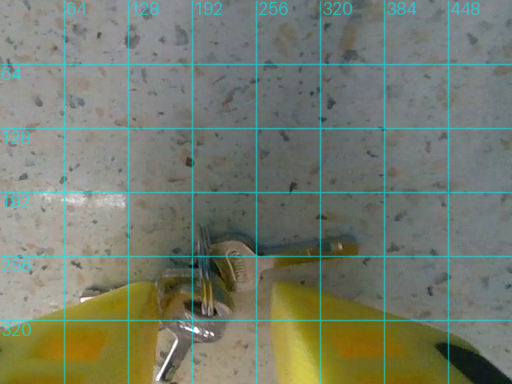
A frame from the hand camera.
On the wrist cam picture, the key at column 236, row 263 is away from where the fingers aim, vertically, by 1 cm up.
